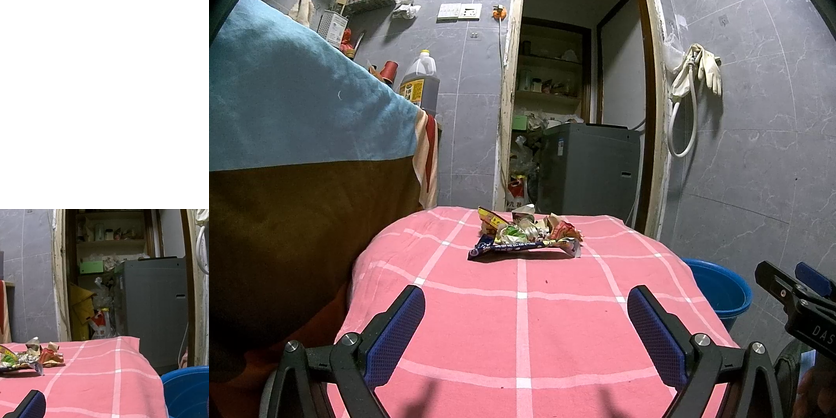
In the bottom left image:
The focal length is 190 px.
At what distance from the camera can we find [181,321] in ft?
4.253

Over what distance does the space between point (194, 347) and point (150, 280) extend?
1.756 feet

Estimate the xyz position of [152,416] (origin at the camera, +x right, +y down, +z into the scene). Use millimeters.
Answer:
(61, 135, 222)

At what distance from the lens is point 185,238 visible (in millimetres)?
995

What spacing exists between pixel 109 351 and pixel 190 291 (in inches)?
30.83

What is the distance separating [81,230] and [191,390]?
2.089m

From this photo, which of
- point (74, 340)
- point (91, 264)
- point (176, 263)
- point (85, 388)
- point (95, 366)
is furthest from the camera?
point (91, 264)

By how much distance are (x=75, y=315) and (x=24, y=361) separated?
1.468 meters

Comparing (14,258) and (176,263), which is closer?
(14,258)

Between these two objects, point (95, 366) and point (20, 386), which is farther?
point (95, 366)

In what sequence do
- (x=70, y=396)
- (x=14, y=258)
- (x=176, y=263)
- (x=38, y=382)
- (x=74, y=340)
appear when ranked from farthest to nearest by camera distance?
(x=74, y=340) → (x=176, y=263) → (x=14, y=258) → (x=38, y=382) → (x=70, y=396)

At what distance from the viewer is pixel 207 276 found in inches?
35.12

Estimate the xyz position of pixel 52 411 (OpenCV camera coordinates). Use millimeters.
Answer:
(-71, 124, 221)

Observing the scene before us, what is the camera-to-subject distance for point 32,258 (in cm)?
87.7

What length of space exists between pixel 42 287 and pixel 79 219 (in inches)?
61.48

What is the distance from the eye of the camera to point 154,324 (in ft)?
4.207

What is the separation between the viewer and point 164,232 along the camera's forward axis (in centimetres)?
183.0

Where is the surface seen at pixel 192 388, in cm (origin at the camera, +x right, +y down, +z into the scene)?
(24.6, 20.6, 47.3)

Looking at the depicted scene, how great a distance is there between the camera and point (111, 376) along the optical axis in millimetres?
300

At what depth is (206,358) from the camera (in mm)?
932

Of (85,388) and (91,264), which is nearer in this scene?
(85,388)

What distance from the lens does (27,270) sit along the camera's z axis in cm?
88.0

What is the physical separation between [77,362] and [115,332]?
1.452 metres
